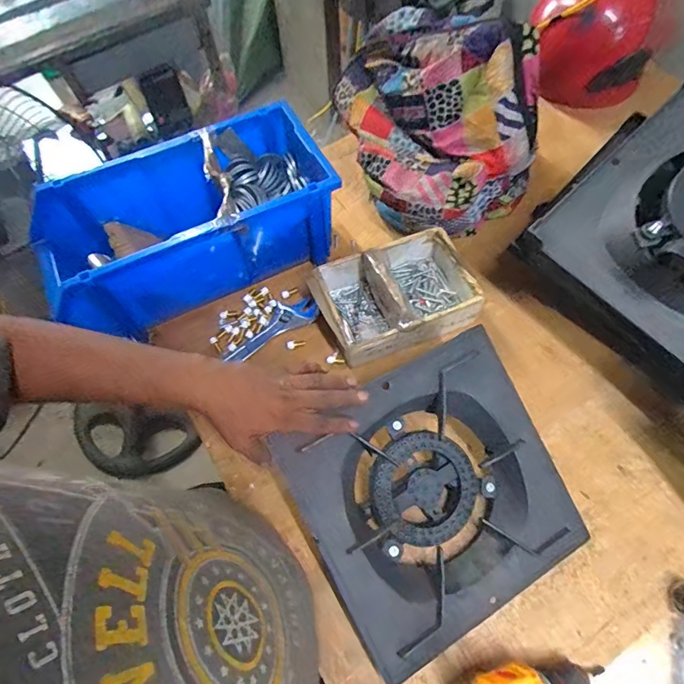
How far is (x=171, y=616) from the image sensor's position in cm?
24.9

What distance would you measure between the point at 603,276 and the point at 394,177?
0.35 metres

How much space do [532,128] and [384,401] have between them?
1.497 feet

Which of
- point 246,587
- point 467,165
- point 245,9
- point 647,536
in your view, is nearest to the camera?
point 246,587

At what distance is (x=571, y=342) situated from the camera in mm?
685

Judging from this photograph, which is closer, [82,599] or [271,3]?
[82,599]

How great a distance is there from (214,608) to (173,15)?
161.7cm

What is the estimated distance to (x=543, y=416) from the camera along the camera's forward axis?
62.0cm

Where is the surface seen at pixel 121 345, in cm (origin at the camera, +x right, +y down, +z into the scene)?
(-21.6, 0.4, 42.5)

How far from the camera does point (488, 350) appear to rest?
53.0cm

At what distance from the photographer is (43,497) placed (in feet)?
0.77

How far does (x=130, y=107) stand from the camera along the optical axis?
1663 millimetres

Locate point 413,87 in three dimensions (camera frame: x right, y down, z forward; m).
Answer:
(0.108, -0.384, 0.656)

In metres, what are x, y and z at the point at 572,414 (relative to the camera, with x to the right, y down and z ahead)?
(0.330, 0.105, 0.623)

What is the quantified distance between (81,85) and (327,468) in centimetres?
141.7

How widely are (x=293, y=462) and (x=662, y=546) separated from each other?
18.78 inches

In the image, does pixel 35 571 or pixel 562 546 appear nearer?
pixel 35 571

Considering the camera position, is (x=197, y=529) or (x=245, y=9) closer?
(x=197, y=529)

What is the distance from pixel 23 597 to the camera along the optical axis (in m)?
0.19

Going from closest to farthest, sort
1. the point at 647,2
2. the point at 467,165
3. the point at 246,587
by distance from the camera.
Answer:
the point at 246,587, the point at 467,165, the point at 647,2

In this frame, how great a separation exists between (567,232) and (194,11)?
4.677 feet

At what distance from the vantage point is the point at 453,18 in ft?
2.09

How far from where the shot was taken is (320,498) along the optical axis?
18.17 inches
